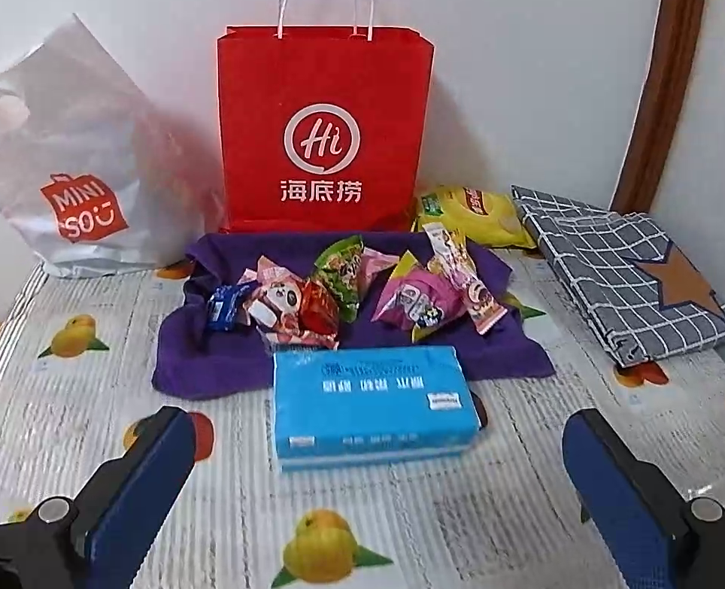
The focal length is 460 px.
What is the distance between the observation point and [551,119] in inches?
25.79

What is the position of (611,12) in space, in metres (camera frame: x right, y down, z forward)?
(0.387, -0.442, 0.548)

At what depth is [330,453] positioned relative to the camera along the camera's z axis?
33.4 cm

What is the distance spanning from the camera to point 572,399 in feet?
1.39

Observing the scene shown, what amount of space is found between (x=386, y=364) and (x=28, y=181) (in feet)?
1.43

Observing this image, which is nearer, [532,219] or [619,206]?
[532,219]

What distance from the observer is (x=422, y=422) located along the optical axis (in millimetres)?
331

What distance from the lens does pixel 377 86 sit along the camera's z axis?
1.492ft

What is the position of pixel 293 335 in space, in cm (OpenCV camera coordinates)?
(-5.9, 3.5, 39.0)

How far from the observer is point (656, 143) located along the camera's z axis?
25.88 inches

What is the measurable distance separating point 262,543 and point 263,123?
1.332 feet

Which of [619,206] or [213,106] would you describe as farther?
[619,206]

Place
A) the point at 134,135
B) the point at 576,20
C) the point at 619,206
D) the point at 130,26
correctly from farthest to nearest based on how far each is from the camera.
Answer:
the point at 619,206, the point at 576,20, the point at 130,26, the point at 134,135

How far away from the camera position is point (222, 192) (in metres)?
0.62

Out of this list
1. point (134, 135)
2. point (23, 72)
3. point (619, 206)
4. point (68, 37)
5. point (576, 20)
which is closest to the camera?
point (23, 72)

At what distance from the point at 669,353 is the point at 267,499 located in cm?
45.9

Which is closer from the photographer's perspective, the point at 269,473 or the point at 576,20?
the point at 269,473

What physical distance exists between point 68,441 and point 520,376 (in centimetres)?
43.8

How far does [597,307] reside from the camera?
48.5 centimetres

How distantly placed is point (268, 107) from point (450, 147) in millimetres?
306

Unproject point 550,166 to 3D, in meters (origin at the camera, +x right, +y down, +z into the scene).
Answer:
(0.313, -0.213, 0.708)

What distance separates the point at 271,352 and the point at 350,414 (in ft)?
0.44

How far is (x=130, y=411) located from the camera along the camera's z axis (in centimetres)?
37.4
